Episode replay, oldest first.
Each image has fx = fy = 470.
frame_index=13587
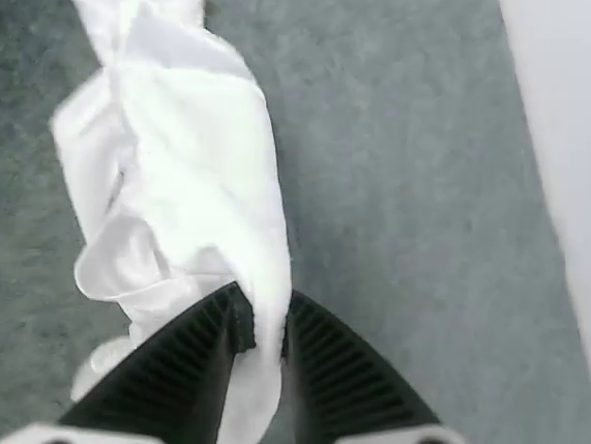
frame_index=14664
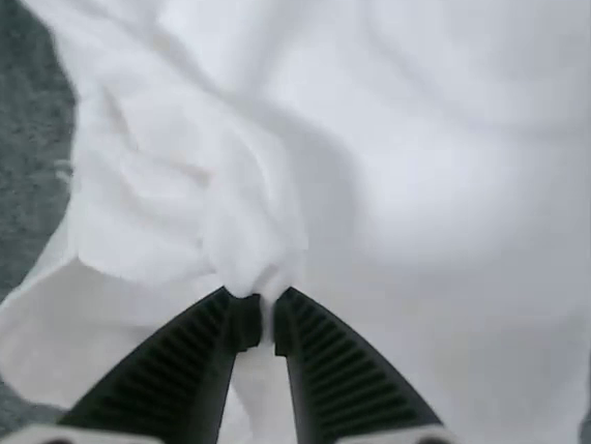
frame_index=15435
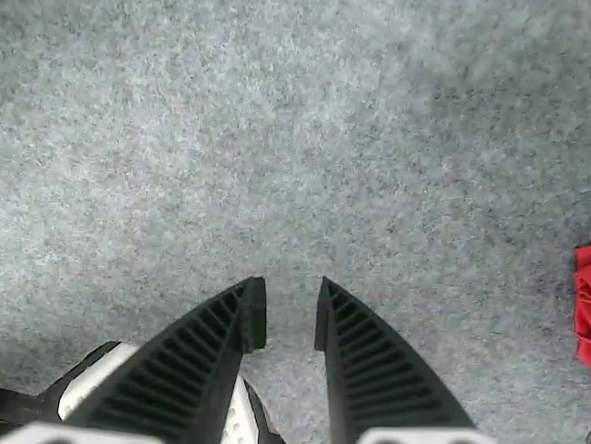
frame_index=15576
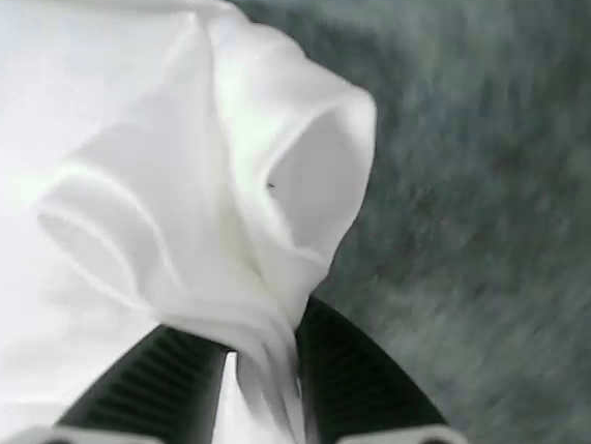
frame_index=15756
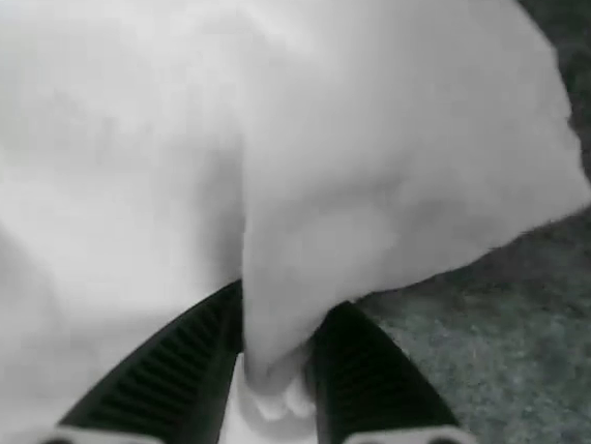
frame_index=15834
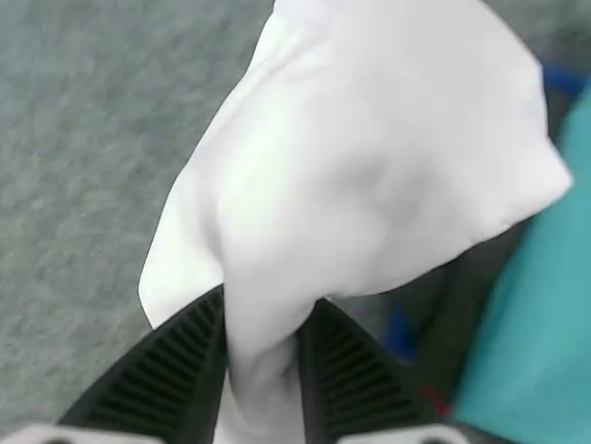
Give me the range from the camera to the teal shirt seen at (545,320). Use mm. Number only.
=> 175
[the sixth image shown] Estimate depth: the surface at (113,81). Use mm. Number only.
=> 285
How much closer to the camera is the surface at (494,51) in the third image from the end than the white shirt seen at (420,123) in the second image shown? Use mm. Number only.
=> 34
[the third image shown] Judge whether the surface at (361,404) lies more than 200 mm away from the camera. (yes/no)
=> No
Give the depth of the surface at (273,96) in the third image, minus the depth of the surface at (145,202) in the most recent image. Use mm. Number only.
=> -82
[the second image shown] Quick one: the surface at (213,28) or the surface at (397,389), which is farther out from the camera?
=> surface at (213,28)
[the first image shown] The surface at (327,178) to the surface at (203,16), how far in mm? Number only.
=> 133
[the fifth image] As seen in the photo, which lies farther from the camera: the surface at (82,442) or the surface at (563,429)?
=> surface at (563,429)
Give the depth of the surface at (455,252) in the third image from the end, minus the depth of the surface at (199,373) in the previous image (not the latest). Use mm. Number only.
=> 21
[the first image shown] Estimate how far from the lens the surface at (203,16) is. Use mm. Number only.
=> 283
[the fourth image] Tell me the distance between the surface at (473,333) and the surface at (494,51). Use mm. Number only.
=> 72
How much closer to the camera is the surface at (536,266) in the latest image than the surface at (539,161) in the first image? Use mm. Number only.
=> 237
